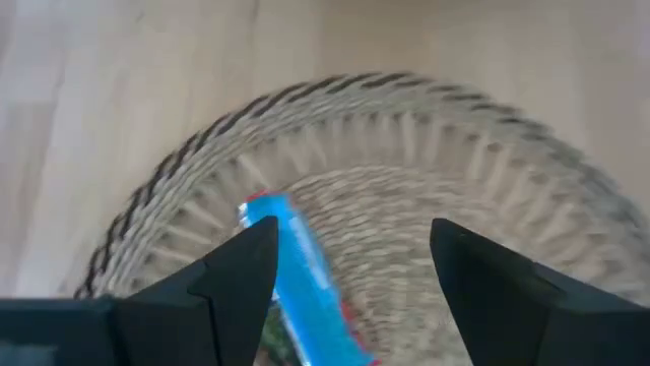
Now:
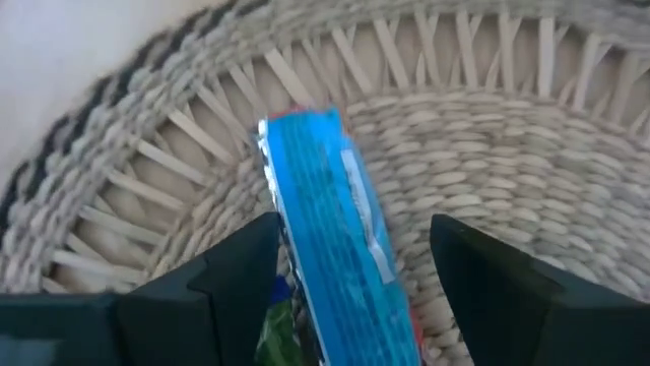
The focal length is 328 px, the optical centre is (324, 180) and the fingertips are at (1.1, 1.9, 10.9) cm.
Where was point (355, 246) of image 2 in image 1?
[304, 271]
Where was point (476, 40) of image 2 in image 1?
[366, 130]
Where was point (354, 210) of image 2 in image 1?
[301, 252]
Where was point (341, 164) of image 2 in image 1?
[290, 227]
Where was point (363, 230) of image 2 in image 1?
[306, 263]
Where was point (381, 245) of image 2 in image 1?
[321, 267]
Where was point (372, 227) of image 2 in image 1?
[314, 258]
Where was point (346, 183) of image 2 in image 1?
[294, 237]
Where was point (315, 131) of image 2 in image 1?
[273, 208]
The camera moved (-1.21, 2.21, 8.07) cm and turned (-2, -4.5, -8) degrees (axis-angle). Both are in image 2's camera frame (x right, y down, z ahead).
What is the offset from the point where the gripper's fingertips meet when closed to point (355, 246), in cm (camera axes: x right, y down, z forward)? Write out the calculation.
Same point in image 1: (304, 271)
Lens distortion: small
Corrected for the turn = (304, 271) rotated by (2, 4.5, 8) degrees = (318, 257)
Disparity in x = 318 − 355 = -37 px
Pixels from centre = 318 − 324 = -6 px
Depth = (focal length × move right − pixels from centre × move ahead) ÷ disparity = (328 × (-1.21) − (-6) × 8.07) ÷ (-37) = (-396.88 − (-48.42)) ÷ (-37) = -348.46 ÷ (-37) = 9.4 cm
Right of the camera = (x − centre x) × depth ÷ focal length = (355 − 324) × 9.4 ÷ 328 = 0.9 cm
Down from the camera = (y − centre y) × depth ÷ focal length = (246 − 180) × 9.4 ÷ 328 = 1.9 cm
Offset = (right, down, depth) − fingertips = (0.9, 1.9, 9.4) − (1.1, 1.9, 10.9) = (-0.2, 0.0, -1.5) cm
Between the fingers? yes
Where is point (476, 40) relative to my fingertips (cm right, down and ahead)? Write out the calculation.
Same point in image 1: (366, 130)
Lens distortion: small
Corrected for the turn = (366, 130) rotated by (2, 4.5, 8) degrees = (400, 126)
Disparity in y = 126 − 40 = 86 px
Pixels from centre = 126 − 180 = -54 px
Depth = (focal length × move down − pixels from centre × move ahead) ÷ disparity = (328 × 2.21 − (-54) × 8.07) ÷ 86 = (724.88 − (-435.78)) ÷ 86 = 1160.66 ÷ 86 = 13.5 cm
Right of the camera = (x − centre x) × depth ÷ focal length = (476 − 324) × 13.5 ÷ 328 = 6.3 cm
Down from the camera = (y − centre y) × depth ÷ focal length = (40 − 180) × 13.5 ÷ 328 = -5.8 cm
Offset = (right, down, depth) − fingertips = (6.3, -5.8, 13.5) − (1.1, 1.9, 10.9) = (5.2, -7.7, 2.6) cm
Between the fingers? no
